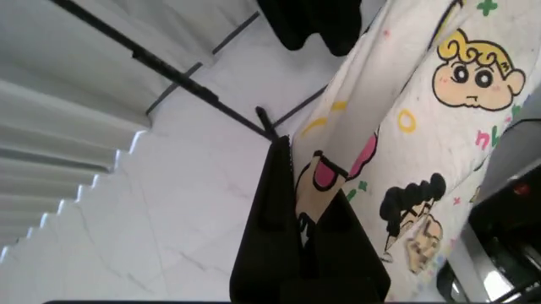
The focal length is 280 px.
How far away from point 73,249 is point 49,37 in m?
1.273

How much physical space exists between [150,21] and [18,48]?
526 millimetres

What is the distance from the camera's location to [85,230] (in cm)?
170.4

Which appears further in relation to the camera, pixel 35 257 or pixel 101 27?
pixel 35 257

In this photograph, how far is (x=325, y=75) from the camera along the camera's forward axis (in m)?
1.232

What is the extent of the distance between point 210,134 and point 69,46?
0.726m

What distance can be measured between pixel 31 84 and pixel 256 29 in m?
1.057

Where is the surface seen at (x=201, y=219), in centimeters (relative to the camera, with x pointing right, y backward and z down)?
(-33.0, -134.7, 32.6)

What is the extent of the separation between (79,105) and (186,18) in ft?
2.195

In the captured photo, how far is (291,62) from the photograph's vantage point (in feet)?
4.358

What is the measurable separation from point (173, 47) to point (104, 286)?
1.368 meters

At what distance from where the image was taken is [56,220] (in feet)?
6.091

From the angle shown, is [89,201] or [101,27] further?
[89,201]

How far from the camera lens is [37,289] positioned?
178.4 centimetres

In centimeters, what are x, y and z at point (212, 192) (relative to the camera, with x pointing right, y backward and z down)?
(-27.8, -135.7, 19.1)

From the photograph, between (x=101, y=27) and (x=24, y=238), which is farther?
(x=24, y=238)

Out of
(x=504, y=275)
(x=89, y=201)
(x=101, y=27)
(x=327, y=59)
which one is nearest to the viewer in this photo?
(x=101, y=27)

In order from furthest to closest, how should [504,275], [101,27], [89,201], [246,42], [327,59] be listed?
[89,201] → [246,42] → [327,59] → [504,275] → [101,27]

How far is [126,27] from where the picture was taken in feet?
4.064

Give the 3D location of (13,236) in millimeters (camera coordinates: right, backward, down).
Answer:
(-1792, -1916, 581)

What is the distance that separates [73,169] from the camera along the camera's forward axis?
1573mm

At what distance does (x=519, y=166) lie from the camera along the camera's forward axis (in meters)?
0.660

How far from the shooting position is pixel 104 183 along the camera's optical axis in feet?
5.674
